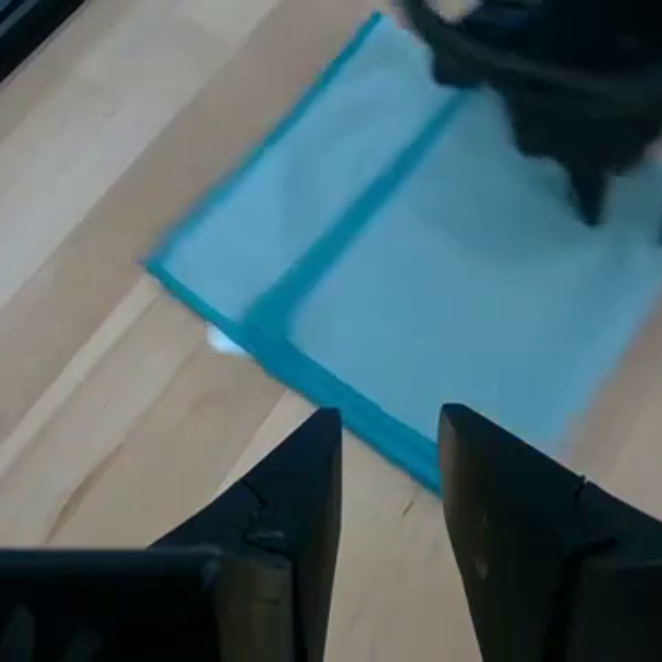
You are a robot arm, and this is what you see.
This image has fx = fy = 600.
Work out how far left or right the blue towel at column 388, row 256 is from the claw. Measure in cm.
right 2.0 cm
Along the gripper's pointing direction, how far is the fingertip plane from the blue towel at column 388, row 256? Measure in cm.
20.2 cm
